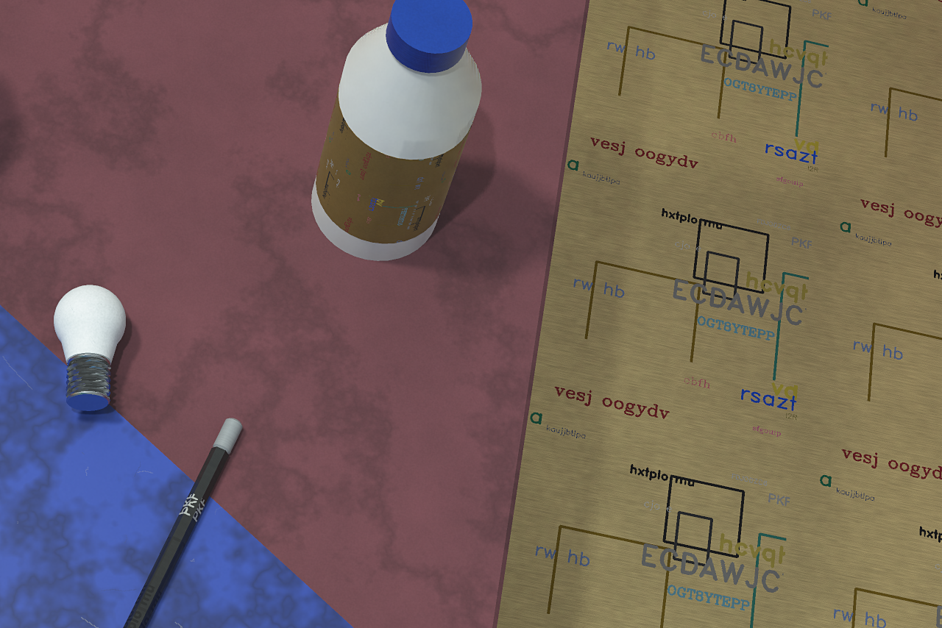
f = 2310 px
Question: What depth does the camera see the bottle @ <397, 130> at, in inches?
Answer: Maybe 33.9 inches.

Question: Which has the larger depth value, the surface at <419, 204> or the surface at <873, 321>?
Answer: The surface at <873, 321> sits farther back.

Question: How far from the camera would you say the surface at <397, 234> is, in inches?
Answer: Looks like 36.6 inches.

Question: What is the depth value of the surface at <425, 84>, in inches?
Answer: About 33.4 inches.

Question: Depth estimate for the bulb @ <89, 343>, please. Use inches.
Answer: I'd estimate 34.7 inches.

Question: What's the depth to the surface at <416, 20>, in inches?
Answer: About 33.0 inches.

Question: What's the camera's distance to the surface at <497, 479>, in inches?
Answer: 35.9 inches, roughly.

